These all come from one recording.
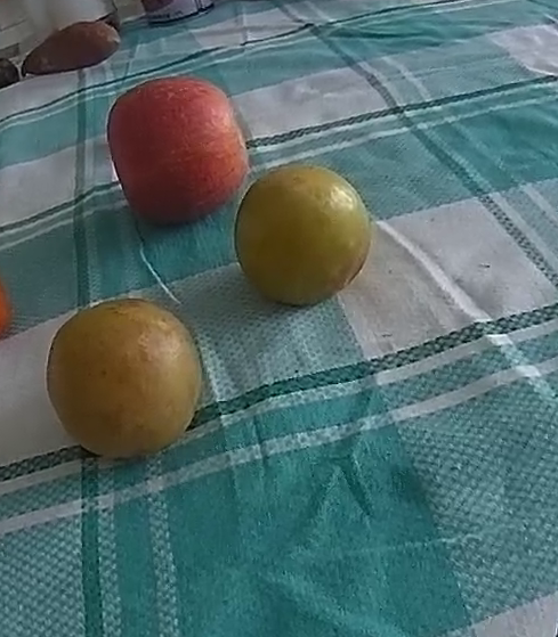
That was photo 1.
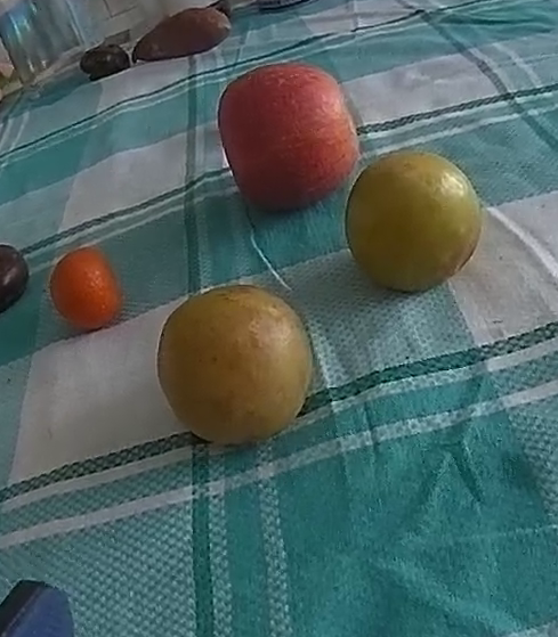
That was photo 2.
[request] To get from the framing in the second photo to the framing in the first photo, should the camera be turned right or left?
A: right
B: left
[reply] A
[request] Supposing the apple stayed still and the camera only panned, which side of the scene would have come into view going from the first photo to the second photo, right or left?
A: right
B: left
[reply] B
